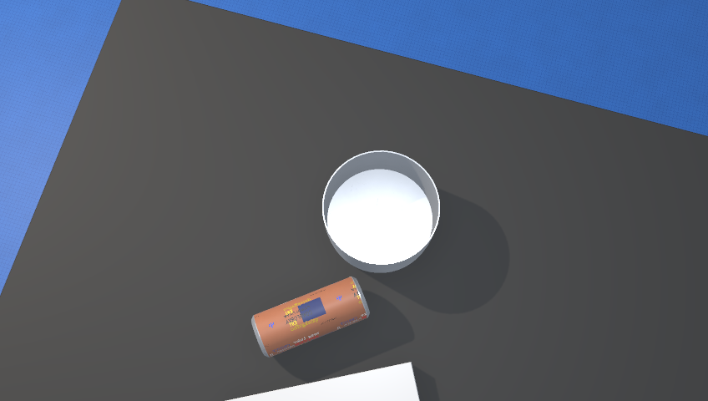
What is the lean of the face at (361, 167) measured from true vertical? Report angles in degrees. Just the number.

3

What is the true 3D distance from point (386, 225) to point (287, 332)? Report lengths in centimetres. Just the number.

18.7

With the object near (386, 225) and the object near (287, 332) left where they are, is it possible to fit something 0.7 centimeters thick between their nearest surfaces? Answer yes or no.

yes

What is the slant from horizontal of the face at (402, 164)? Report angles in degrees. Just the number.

89

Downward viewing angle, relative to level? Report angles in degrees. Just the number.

75

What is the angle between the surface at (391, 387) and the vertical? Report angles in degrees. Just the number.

90

